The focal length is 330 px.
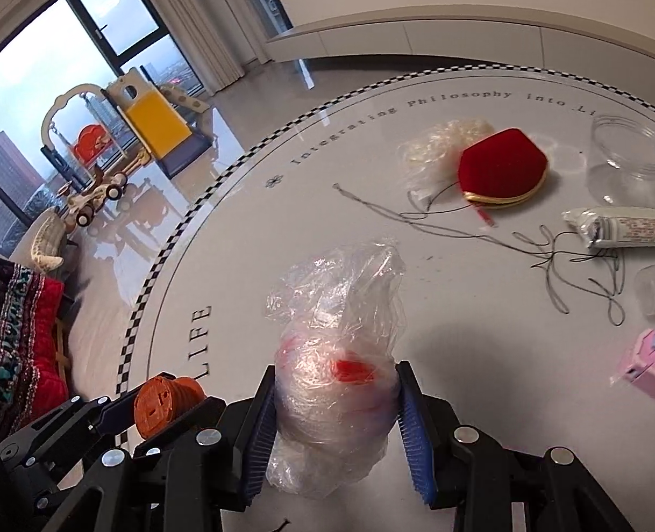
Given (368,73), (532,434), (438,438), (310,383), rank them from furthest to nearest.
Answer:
(368,73), (532,434), (310,383), (438,438)

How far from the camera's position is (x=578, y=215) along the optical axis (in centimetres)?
19.0

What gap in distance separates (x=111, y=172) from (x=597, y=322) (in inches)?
114.31

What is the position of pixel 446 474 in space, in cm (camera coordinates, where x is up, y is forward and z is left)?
(-4.8, 6.2, -2.7)

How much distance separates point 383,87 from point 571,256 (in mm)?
408

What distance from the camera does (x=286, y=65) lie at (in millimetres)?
2594

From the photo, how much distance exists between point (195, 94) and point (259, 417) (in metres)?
3.57

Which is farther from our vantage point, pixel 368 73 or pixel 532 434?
pixel 368 73

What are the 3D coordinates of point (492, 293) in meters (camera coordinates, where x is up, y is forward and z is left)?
(-0.017, 0.202, -0.111)

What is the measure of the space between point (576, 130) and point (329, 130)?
1.044ft

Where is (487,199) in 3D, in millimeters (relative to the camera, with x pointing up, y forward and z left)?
(53, 230, -122)

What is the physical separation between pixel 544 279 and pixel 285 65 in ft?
10.08

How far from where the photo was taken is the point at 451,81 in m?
0.42

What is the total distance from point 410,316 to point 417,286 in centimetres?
2.5

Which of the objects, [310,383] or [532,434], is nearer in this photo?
[310,383]

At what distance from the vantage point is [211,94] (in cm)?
289.1

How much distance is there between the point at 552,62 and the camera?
0.77 m

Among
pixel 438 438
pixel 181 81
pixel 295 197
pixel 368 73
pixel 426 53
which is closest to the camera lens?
pixel 438 438

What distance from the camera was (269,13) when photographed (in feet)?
8.96

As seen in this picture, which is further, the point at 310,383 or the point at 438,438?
the point at 310,383

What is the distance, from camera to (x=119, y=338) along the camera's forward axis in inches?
40.80

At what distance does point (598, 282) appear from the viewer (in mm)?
171

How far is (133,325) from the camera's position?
33.6 centimetres
